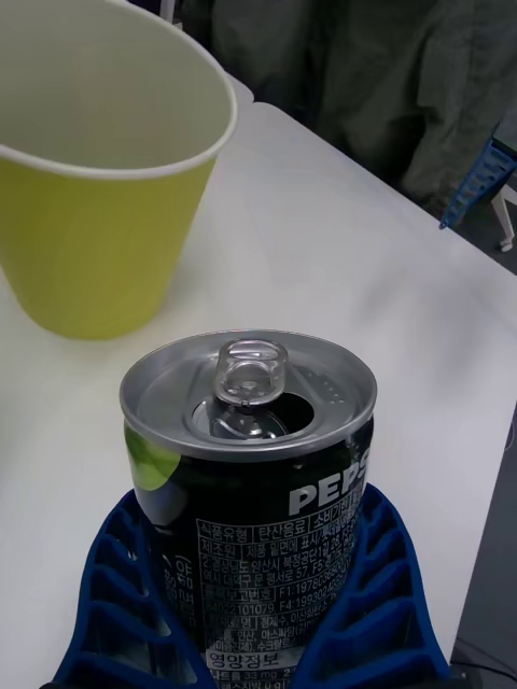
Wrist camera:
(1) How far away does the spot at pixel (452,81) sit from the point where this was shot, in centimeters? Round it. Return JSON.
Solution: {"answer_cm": 63}
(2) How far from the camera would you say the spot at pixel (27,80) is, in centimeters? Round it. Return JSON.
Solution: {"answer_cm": 34}
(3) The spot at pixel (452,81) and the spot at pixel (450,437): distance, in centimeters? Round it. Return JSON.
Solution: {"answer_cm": 53}
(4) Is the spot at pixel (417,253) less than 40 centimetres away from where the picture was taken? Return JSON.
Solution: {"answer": false}
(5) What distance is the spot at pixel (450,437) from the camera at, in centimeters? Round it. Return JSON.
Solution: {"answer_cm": 50}
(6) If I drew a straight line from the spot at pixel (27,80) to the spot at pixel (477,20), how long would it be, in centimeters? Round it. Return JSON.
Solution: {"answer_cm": 59}
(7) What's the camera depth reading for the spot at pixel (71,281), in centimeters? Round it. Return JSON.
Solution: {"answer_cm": 33}
